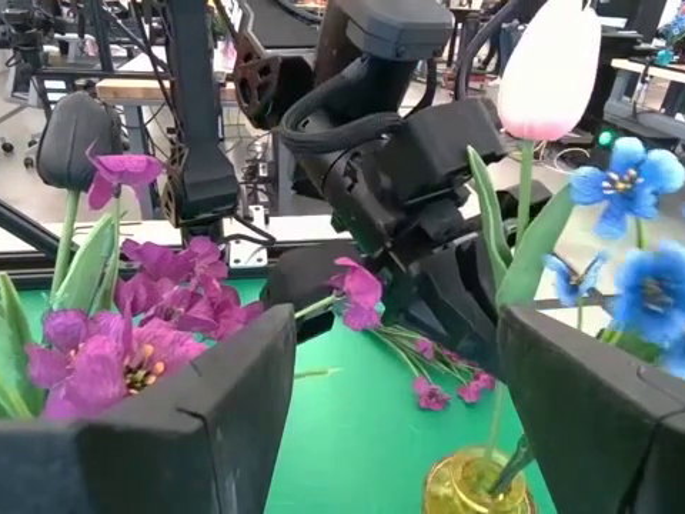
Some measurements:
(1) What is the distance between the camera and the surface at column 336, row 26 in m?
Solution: 0.25 meters
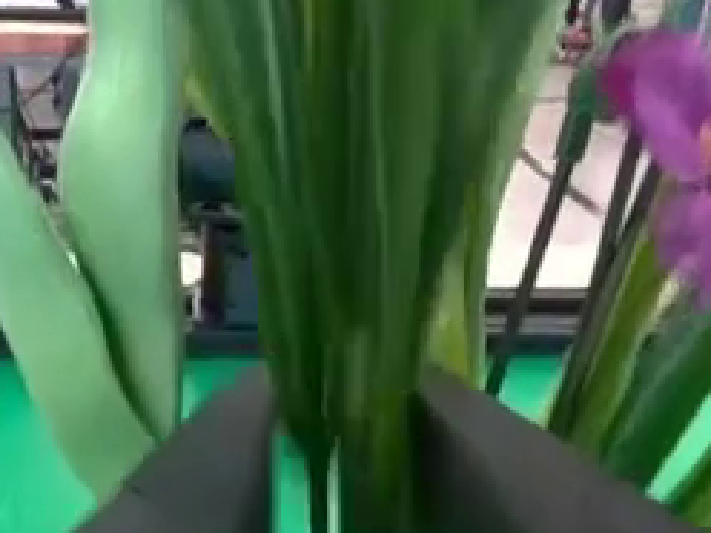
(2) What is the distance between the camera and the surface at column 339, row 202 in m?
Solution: 0.09 meters
